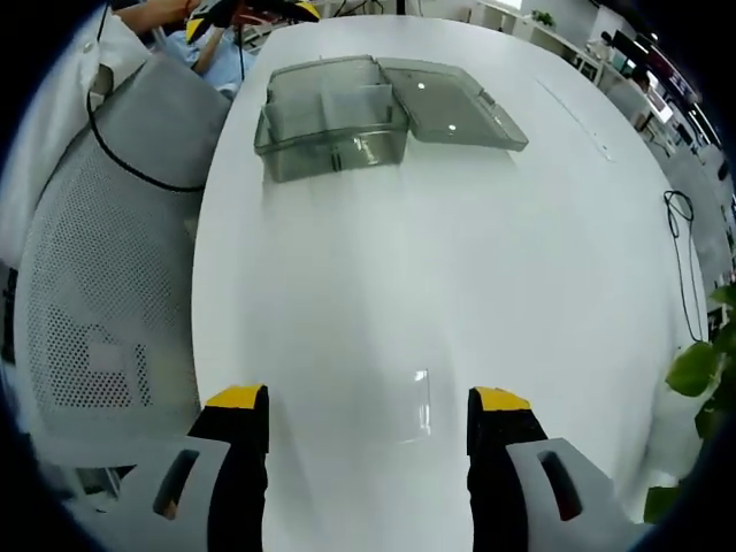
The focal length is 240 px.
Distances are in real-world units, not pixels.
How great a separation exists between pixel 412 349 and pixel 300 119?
0.244m

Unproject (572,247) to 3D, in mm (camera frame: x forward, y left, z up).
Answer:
(162, -185, 30)

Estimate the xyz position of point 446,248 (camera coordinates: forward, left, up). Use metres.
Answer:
(0.163, -0.055, 0.023)

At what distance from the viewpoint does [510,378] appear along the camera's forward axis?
0.135 metres

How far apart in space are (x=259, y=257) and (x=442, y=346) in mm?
140

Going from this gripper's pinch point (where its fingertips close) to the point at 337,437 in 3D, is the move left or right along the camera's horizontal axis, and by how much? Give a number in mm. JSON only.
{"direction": "left", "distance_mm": 23}

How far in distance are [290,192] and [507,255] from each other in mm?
177

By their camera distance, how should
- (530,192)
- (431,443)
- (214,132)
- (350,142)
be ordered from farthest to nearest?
(214,132)
(530,192)
(350,142)
(431,443)

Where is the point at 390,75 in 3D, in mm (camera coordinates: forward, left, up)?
(194, -24, 225)

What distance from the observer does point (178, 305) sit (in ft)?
0.490

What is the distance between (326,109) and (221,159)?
0.406 feet

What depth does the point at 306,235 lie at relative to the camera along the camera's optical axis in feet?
0.553

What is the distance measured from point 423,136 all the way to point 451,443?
0.697 ft

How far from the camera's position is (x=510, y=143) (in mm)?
159

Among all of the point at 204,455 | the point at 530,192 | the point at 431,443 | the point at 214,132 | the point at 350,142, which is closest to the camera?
the point at 204,455

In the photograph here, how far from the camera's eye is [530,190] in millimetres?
180

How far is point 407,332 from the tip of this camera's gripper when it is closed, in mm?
42

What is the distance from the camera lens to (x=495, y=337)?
144mm

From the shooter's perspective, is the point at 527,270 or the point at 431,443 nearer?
the point at 431,443

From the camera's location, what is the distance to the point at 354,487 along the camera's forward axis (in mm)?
117

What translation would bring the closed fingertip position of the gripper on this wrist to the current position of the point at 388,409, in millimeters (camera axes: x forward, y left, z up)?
(8, -8, -17)

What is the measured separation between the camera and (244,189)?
0.184m

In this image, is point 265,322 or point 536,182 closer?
point 265,322

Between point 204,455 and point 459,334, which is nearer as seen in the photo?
point 204,455

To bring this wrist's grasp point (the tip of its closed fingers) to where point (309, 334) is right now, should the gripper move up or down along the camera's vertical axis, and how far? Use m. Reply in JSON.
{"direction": "up", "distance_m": 0.028}

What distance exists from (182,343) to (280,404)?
0.092m

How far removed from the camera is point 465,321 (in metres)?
0.148
